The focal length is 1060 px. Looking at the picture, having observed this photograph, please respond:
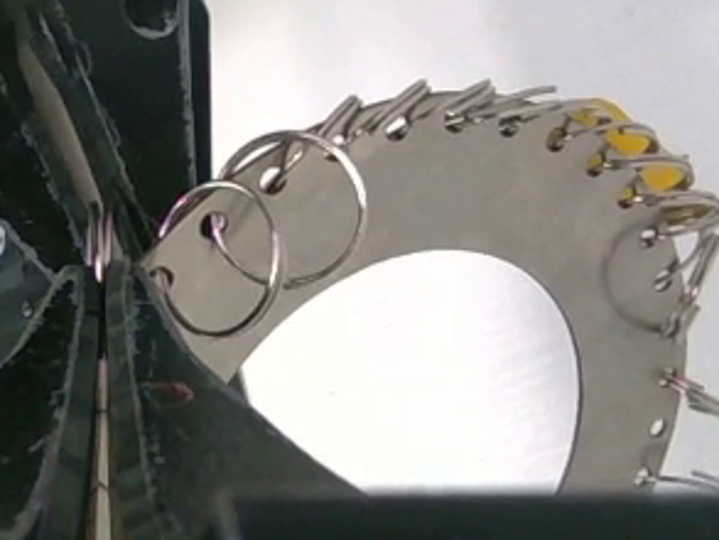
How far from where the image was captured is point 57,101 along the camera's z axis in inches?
5.62

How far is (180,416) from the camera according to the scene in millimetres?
91

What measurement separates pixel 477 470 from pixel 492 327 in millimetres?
48

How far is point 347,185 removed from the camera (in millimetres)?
167

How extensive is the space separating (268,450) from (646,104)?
322 mm

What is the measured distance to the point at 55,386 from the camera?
96mm

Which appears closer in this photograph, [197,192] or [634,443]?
[197,192]

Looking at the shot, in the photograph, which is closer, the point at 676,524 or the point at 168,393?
the point at 676,524

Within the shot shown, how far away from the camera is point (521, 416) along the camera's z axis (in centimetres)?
37.4

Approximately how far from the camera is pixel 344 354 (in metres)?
0.419

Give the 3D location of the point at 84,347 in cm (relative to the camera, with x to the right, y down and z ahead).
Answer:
(-2.8, 0.8, 10.7)

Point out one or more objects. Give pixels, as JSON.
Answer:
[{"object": "yellow key", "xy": [614, 128]}]

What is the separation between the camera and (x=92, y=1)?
13.3cm

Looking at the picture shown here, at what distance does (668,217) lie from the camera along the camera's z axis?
0.642 feet

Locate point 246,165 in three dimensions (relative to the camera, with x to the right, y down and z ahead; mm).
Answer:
(-17, -16, 159)

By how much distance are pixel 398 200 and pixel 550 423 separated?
21.2 centimetres

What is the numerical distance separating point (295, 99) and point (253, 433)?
39.4 cm

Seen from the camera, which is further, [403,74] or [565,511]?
[403,74]
